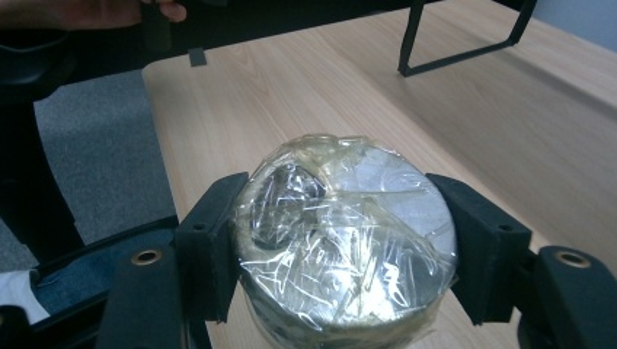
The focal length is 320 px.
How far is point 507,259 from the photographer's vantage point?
73mm

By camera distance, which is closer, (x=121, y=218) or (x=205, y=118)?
(x=205, y=118)

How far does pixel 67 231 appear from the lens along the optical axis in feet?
1.467

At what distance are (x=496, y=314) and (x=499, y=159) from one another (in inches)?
11.85

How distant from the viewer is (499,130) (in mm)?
362

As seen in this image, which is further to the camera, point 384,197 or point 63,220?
point 63,220

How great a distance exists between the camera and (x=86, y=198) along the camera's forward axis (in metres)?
1.099

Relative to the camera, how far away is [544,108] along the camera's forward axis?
388 millimetres

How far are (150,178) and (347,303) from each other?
1241mm

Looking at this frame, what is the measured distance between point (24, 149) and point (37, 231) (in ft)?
0.418

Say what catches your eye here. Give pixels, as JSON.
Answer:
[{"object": "glass jar", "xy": [345, 240]}]

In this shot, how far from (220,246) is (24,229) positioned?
49.0 cm

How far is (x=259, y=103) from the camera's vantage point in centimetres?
39.2

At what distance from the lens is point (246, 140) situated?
1.135ft

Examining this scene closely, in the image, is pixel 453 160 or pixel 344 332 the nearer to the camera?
pixel 344 332

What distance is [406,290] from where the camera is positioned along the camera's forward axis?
72 millimetres

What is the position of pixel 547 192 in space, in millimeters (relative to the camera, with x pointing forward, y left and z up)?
(302, -230, -17)

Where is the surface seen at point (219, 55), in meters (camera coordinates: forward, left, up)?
(0.481, 0.136, 0.181)
